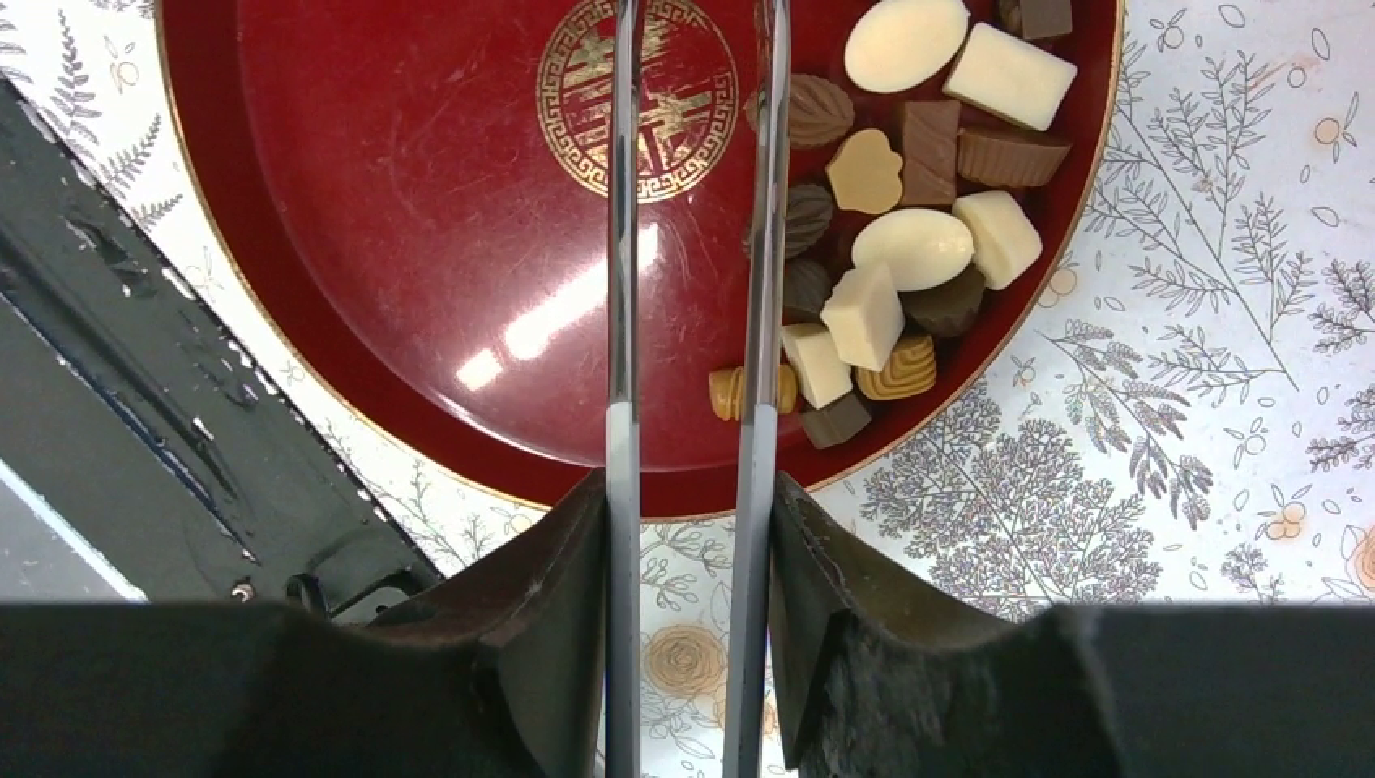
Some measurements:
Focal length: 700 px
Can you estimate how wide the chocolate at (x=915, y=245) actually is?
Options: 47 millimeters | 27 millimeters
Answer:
27 millimeters
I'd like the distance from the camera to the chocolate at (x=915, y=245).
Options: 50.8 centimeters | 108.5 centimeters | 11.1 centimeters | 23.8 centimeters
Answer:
23.8 centimeters
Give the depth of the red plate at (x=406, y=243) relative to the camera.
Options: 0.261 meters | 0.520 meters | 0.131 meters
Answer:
0.261 meters
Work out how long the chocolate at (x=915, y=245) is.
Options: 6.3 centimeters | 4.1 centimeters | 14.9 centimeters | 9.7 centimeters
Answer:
4.1 centimeters
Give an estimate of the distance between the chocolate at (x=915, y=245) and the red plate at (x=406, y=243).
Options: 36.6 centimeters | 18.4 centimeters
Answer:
18.4 centimeters
